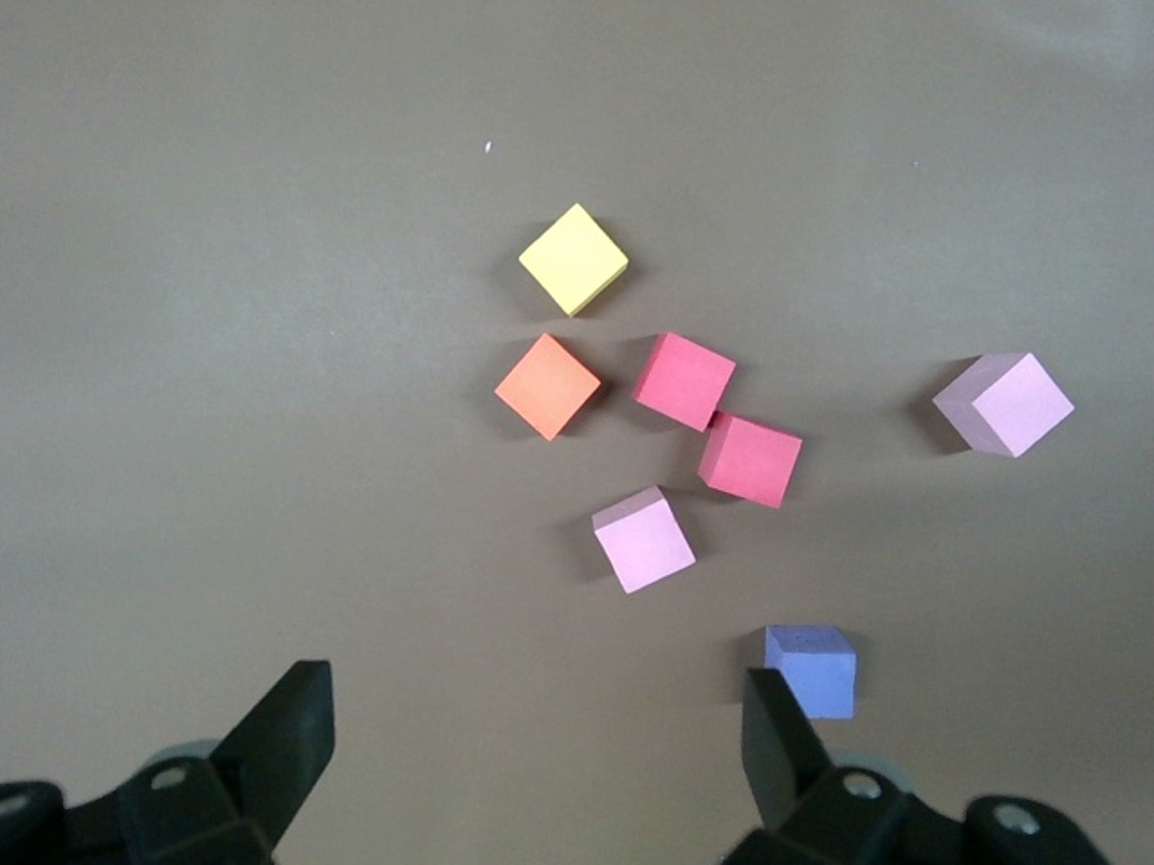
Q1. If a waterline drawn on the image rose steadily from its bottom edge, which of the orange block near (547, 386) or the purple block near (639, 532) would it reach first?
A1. the purple block

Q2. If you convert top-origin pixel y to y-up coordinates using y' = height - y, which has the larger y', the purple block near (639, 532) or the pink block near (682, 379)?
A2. the pink block

